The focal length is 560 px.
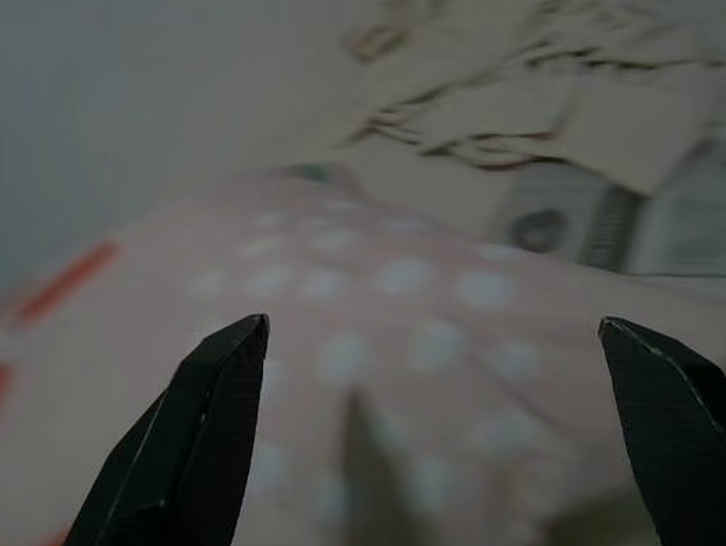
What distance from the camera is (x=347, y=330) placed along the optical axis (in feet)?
0.64

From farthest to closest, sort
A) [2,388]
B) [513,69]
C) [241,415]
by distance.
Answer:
[513,69]
[2,388]
[241,415]

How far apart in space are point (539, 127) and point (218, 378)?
0.54 m

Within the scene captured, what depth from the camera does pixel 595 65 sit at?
591 millimetres

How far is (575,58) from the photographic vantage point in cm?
61.4

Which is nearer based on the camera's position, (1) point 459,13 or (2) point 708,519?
(2) point 708,519

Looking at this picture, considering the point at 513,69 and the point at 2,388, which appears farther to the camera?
the point at 513,69

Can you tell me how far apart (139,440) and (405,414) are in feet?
0.36

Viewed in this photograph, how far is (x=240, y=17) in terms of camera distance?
0.85 m

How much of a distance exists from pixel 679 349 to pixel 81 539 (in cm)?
9.2

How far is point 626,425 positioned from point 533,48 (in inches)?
26.32

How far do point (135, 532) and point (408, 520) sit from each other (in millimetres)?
111

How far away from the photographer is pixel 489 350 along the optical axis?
0.595 feet

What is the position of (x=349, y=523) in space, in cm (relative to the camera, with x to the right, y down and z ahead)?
(-0.4, 7.3, 16.3)

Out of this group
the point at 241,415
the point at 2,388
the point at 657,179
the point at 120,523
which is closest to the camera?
the point at 120,523

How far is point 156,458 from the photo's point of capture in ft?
0.24

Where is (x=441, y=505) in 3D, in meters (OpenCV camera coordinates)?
(0.023, 0.068, 0.162)

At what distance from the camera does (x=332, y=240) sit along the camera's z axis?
0.788 feet

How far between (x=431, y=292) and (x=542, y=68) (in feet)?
1.74

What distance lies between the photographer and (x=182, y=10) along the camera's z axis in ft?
2.80

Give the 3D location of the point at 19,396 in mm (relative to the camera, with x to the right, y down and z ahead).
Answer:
(-142, 51, 238)

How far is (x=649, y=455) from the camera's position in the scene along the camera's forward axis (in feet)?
0.30

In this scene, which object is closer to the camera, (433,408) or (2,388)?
(433,408)
